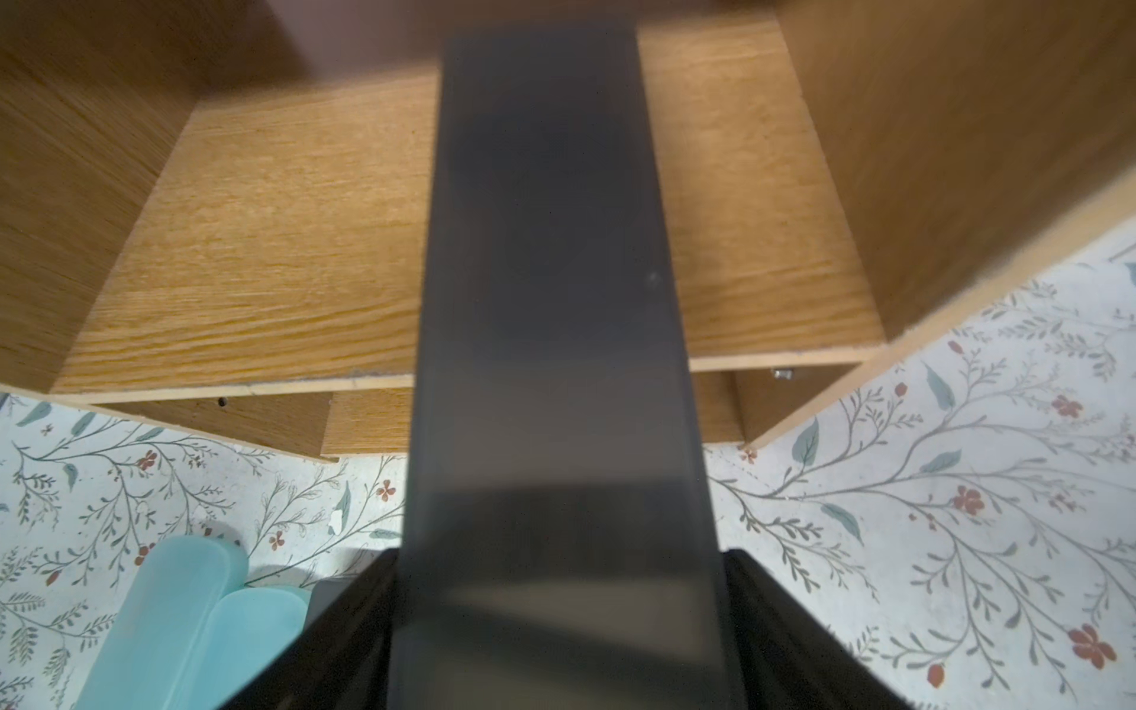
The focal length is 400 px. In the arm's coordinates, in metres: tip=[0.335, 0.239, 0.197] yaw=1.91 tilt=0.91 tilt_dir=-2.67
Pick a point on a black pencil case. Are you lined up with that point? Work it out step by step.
Black pencil case: at (546, 277)
Where the gripper would land if it went straight down: (573, 574)
Gap right in the image ~ -0.003 m
Gap up in the image ~ 0.070 m
Image right, in the arm's axes = (cos(yaw), sin(yaw)) = (cos(1.91), sin(1.91)) = (-0.333, 0.943)
Image up, in the arm's axes = (-sin(yaw), cos(yaw)) = (-0.943, -0.333)
Move = gap right * image right + gap up * image up = -0.003 * (-0.333, 0.943) + 0.070 * (-0.943, -0.333) = (-0.065, -0.026) m
Goal = tip + move = (0.335, 0.239) + (-0.065, -0.026) = (0.270, 0.213) m
Length of the move = sqrt((-0.065)**2 + (-0.026)**2) = 0.070 m
Lined up (within 0.02 m)? 0.070 >= 0.02, so no
